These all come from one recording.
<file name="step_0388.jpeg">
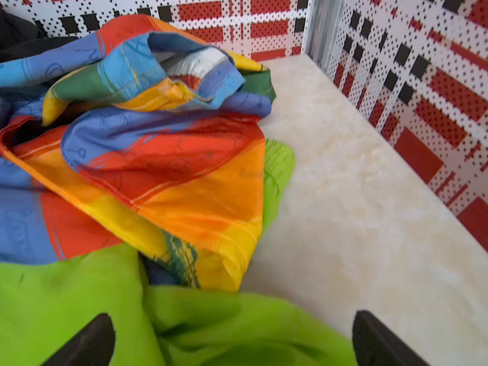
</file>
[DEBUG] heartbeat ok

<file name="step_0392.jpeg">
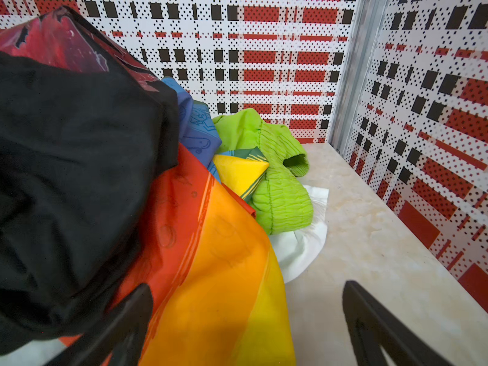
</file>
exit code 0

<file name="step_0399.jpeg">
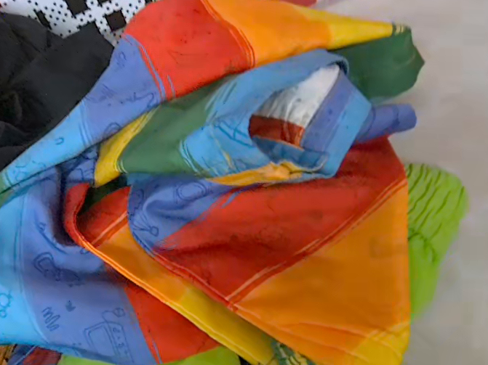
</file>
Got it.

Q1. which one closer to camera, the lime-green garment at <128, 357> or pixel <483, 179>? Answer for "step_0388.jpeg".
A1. lime-green garment at <128, 357>

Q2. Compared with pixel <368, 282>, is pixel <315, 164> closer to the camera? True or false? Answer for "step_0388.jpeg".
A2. false

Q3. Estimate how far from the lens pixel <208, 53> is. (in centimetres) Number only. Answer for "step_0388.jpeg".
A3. 18.3

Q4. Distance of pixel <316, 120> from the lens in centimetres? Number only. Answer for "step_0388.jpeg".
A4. 34.2

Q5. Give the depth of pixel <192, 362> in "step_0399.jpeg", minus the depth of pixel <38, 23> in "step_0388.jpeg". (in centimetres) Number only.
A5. -11.7

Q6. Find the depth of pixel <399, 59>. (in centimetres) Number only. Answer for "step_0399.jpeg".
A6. 38.5

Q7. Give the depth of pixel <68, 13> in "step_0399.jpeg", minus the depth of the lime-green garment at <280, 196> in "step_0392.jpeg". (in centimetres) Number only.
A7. 27.8

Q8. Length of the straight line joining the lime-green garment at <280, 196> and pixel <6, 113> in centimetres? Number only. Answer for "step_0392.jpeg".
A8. 19.8

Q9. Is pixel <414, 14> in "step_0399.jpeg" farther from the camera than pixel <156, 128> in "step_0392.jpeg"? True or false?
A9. true

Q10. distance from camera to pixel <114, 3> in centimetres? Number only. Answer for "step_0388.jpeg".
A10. 36.9

